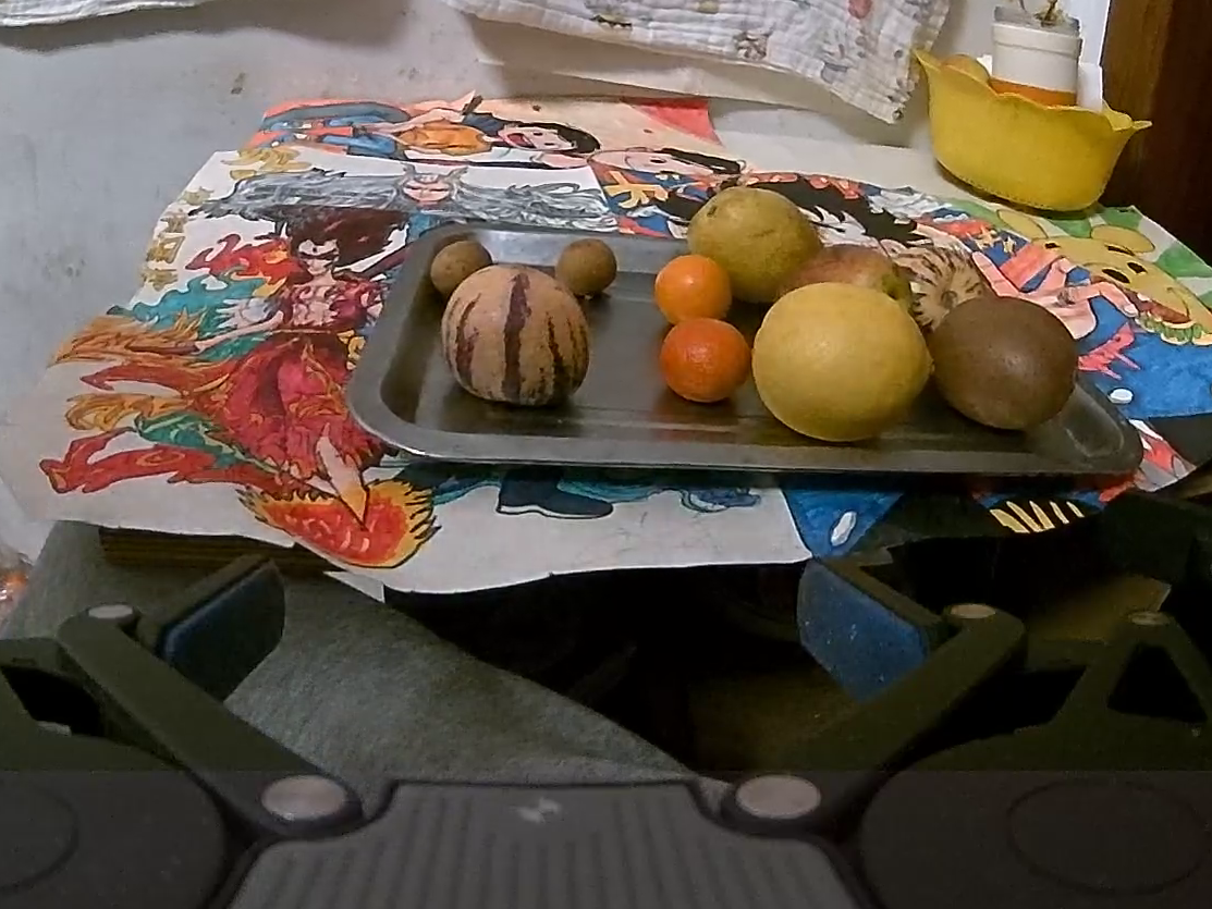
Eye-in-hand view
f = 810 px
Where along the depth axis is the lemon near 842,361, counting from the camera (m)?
0.251 m

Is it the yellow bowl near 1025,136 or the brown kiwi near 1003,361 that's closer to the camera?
the brown kiwi

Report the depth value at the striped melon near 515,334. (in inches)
10.4 in

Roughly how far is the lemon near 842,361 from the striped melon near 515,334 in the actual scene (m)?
0.108 m

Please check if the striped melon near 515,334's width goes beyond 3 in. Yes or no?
no

